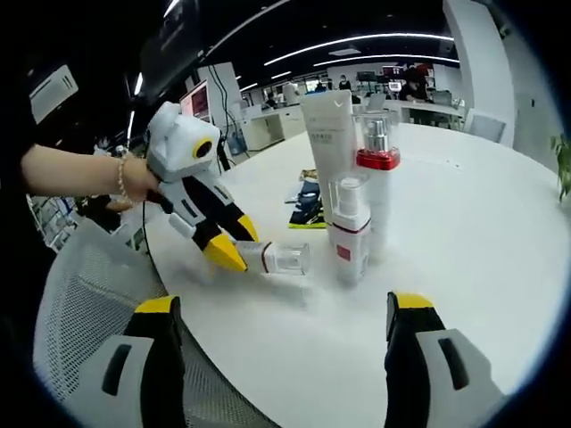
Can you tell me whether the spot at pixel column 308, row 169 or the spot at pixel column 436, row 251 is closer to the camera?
the spot at pixel column 436, row 251
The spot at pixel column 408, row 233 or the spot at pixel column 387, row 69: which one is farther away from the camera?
the spot at pixel column 387, row 69
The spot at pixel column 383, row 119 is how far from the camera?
127 millimeters
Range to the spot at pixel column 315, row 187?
384 millimeters
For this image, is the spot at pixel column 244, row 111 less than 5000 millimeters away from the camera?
yes
